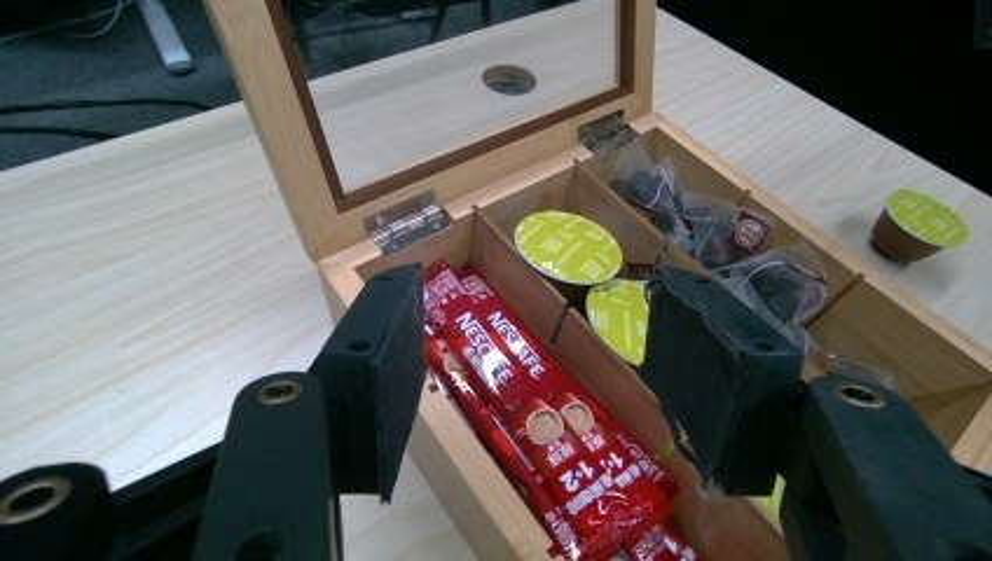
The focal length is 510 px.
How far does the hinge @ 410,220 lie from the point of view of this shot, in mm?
244 mm
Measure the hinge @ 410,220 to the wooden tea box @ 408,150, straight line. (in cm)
3.3 cm
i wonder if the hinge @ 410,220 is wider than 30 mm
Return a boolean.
false
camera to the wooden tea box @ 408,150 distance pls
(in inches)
9.5 in
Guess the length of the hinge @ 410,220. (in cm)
3.7 cm
